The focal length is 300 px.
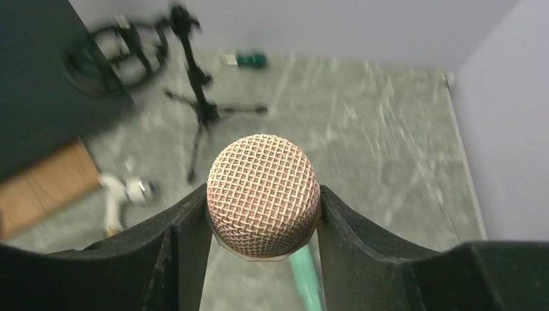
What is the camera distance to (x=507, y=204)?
1.561 ft

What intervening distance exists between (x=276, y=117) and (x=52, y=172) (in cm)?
37.8

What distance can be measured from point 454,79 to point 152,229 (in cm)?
71.8

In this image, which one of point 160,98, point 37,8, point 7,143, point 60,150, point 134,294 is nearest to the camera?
point 134,294

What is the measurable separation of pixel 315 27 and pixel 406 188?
357 mm

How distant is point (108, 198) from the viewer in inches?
17.66

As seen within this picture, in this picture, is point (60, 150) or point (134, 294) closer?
point (134, 294)

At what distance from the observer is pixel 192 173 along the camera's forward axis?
1.622ft

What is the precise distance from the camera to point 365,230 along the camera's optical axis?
8.5 centimetres

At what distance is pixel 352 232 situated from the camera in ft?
0.274

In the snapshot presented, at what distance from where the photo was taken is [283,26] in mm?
593

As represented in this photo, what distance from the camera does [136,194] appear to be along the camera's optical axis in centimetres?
45.6

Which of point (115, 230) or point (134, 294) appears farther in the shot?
point (115, 230)

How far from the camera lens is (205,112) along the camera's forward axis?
50.1cm

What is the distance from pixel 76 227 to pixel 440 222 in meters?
0.578

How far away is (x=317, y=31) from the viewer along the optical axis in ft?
1.966

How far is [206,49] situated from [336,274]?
59.7 cm

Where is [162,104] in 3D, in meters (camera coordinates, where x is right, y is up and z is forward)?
(-0.207, 0.095, 0.545)

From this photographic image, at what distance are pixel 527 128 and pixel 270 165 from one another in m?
0.527

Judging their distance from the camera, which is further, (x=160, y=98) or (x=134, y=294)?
(x=160, y=98)

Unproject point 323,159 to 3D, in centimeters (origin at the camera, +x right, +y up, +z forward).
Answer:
(8.6, -0.7, 52.4)

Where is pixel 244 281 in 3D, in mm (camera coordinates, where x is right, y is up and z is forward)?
(-43, -184, 432)

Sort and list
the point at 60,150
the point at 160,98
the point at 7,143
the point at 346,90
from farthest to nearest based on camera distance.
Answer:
the point at 346,90
the point at 160,98
the point at 60,150
the point at 7,143
